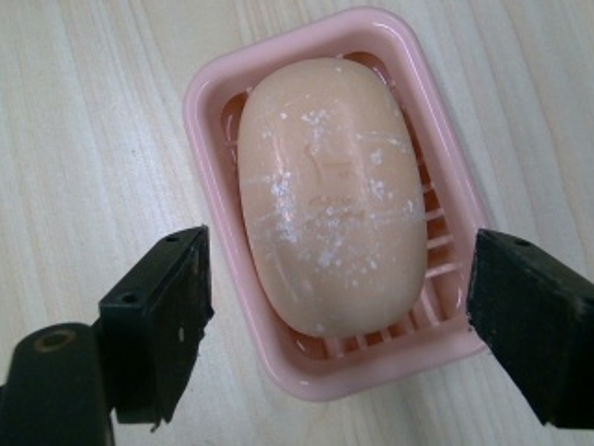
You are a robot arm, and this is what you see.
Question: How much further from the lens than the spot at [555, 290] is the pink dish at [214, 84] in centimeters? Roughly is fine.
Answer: 7 cm

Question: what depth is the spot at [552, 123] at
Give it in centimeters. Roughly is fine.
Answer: 16 cm

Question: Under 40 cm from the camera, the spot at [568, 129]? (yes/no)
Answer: yes

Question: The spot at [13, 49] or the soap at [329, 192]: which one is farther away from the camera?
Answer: the spot at [13, 49]

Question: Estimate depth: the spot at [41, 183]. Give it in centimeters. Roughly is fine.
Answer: 18 cm

